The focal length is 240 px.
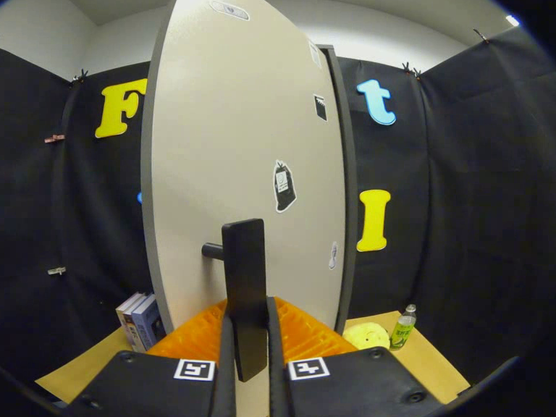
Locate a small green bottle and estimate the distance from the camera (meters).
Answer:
(403,326), 0.594 meters

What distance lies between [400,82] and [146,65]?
1315 mm

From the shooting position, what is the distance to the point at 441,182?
3.223 feet

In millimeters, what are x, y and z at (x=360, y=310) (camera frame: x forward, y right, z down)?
(1106, 449, 624)

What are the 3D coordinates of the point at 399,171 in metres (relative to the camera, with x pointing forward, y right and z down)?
(1.031, 0.595, -0.193)

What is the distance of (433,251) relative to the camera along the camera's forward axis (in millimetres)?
1032

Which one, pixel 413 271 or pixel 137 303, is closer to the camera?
pixel 137 303

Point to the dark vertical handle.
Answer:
(245,283)

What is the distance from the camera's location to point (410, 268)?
108.6 cm

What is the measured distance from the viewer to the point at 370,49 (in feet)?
3.218

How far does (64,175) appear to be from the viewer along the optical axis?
2.490 feet

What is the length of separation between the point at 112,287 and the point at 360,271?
1.162m

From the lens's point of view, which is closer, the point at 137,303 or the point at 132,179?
the point at 137,303

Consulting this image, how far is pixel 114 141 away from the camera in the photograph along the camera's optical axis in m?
0.808

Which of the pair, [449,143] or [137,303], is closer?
[137,303]

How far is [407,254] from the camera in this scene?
107.6cm

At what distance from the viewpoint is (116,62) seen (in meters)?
0.815

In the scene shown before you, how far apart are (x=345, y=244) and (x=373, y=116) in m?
0.871

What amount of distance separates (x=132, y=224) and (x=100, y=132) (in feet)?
1.708
